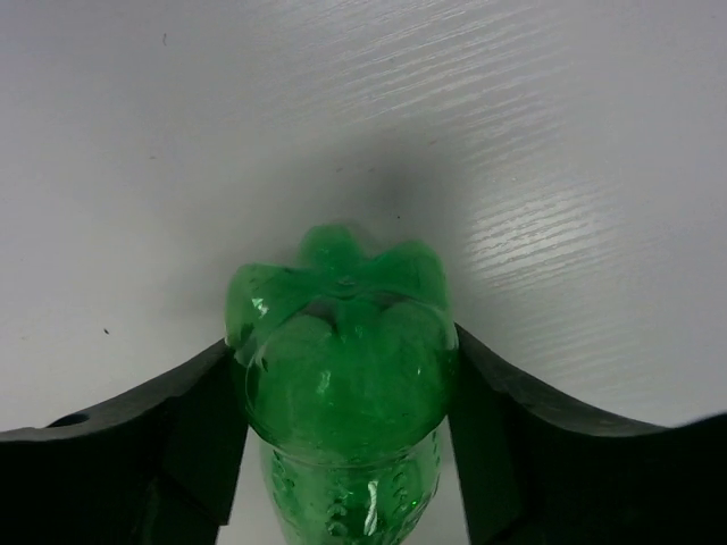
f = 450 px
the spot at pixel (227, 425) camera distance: 114 millimetres
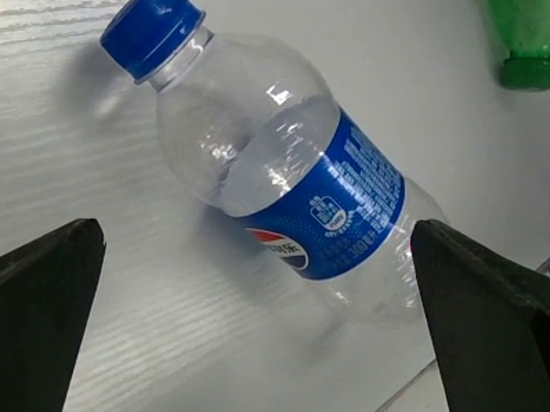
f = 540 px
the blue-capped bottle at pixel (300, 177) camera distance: 175 millimetres
